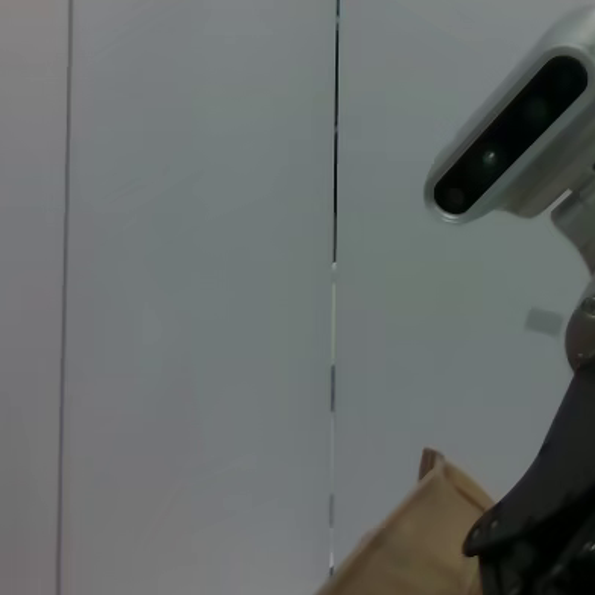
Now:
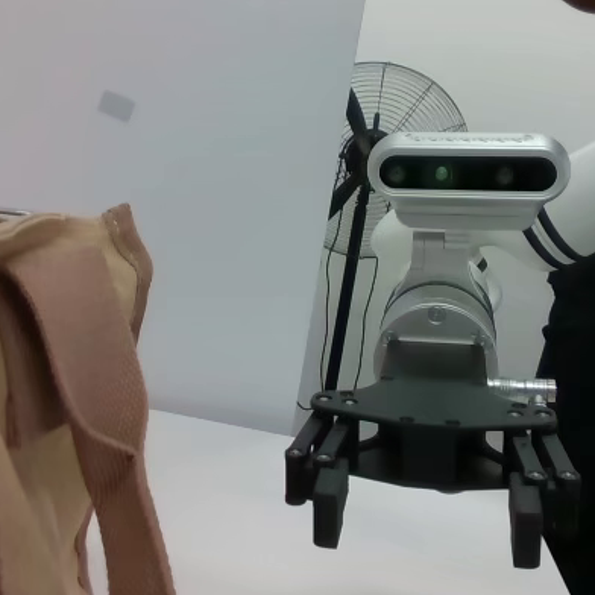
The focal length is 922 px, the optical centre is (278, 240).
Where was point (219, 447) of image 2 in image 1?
out of view
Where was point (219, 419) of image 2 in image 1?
out of view
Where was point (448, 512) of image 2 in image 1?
out of view
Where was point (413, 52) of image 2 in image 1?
out of view
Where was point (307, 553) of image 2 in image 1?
out of view
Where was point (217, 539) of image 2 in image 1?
out of view
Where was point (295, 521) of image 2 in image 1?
out of view
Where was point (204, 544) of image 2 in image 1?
out of view
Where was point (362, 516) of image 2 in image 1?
out of view
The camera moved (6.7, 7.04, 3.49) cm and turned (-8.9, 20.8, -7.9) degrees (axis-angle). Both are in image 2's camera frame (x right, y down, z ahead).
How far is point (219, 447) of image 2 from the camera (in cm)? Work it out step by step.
In image 1: out of view, so can't triangulate
Depth: about 77.3 cm
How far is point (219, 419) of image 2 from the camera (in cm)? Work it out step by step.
In image 1: out of view, so can't triangulate
Depth: about 85.6 cm
